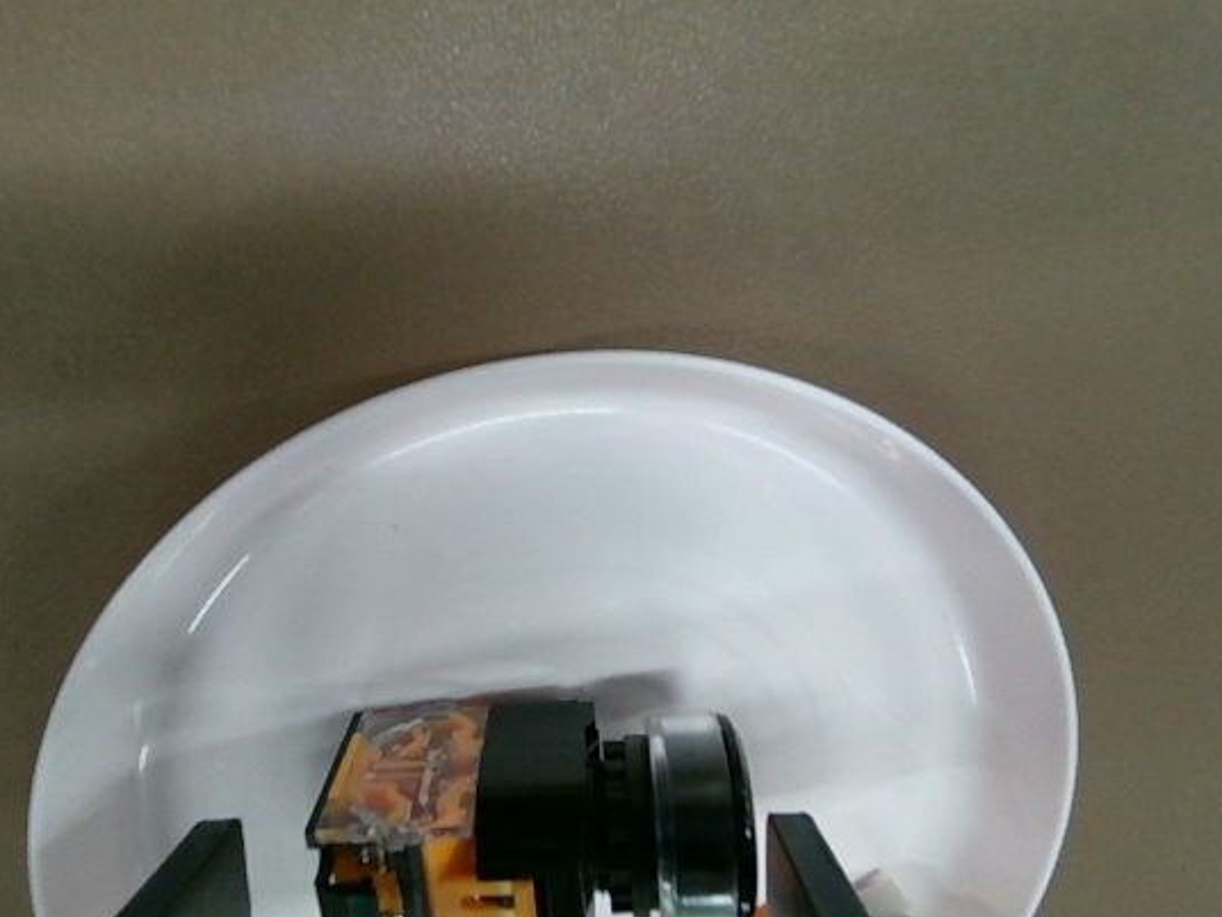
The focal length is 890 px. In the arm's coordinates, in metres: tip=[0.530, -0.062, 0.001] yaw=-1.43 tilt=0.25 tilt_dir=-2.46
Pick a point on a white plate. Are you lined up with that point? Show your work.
White plate: at (582, 532)
Where the gripper would land: (502, 804)
Offset right in the image ≈ 0.015 m
Offset up in the image ≈ 0.056 m
Image right, in the arm's axes = (cos(yaw), sin(yaw)) = (cos(-1.43), sin(-1.43)) = (0.140, -0.990)
Image up, in the arm's axes = (-sin(yaw), cos(yaw)) = (0.990, 0.140)
Move = offset right × image right + offset up × image up = 0.015 × (0.140, -0.990) + 0.056 × (0.990, 0.140) = (0.058, -0.007) m
Goal = tip + move = (0.530, -0.062) + (0.058, -0.007) = (0.588, -0.069) m
Distance to move = √(0.058² + (-0.007)²) = 0.058 m
Lined up (within 0.02 m)? 0.058 ≥ 0.02, so no
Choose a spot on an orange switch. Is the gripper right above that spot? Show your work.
Orange switch: at (511, 829)
Where the gripper would land: (502, 804)
Offset right in the image ≈ -0.001 m
Offset up in the image ≈ 0.022 m (as if seen from straight overhead; perspective puts the point's pixel below the landing spot)
Image right, in the arm's axes = (cos(yaw), sin(yaw)) = (cos(-1.43), sin(-1.43)) = (0.140, -0.990)
Image up, in the arm's axes = (-sin(yaw), cos(yaw)) = (0.990, 0.140)
Move = offset right × image right + offset up × image up = -0.001 × (0.140, -0.990) + 0.022 × (0.990, 0.140) = (0.022, 0.004) m
Goal = tip + move = (0.530, -0.062) + (0.022, 0.004) = (0.552, -0.058) m
Distance to move = √(0.022² + 0.004²) = 0.022 m
Lined up (within 0.02 m)? 0.022 ≥ 0.02, so no
